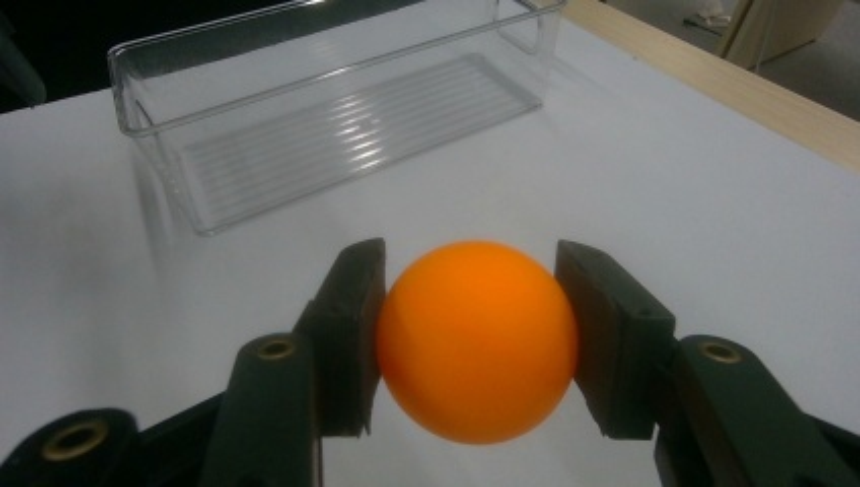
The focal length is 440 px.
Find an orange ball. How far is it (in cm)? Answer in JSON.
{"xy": [475, 327], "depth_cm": 6.9}
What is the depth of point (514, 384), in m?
0.070
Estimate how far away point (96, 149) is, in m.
0.307
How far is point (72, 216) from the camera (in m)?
0.266
